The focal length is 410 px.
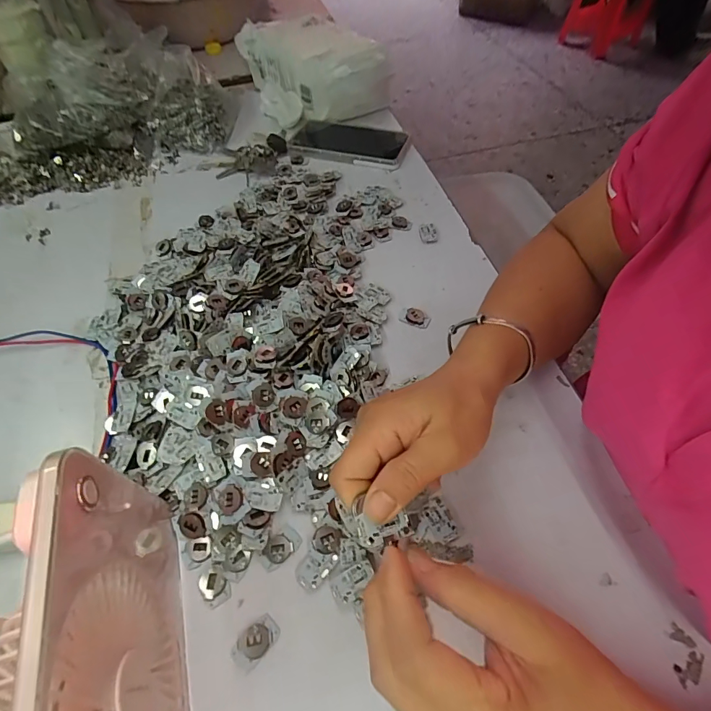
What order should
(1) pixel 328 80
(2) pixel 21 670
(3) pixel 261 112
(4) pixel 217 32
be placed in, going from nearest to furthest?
(2) pixel 21 670 < (1) pixel 328 80 < (3) pixel 261 112 < (4) pixel 217 32

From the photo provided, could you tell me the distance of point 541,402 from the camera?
1.148 feet

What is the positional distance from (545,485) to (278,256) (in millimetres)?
336

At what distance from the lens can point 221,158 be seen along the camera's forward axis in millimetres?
593

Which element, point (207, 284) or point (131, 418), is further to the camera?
point (207, 284)

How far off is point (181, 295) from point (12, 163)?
40.1cm

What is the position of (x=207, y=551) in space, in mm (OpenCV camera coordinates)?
(-105, 139, 290)

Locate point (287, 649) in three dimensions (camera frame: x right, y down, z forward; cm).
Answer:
(-4.4, 18.7, 26.1)

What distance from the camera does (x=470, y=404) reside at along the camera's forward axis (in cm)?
24.5

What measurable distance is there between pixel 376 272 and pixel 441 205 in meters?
0.137

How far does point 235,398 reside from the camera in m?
0.335

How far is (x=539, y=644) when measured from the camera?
0.178 meters

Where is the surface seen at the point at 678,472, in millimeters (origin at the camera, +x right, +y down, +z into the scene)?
(162, 59, 205)

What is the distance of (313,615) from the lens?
0.881 ft

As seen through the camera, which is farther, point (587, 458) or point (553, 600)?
point (587, 458)

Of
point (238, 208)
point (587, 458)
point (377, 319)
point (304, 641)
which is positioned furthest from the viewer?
point (238, 208)

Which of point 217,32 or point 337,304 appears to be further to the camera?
point 217,32

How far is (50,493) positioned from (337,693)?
0.202m

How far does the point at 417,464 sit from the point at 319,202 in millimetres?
380

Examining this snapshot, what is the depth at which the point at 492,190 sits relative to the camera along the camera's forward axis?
0.782 m

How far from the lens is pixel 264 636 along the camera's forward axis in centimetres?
26.2

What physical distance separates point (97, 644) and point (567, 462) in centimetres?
32.4

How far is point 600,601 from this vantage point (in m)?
0.268
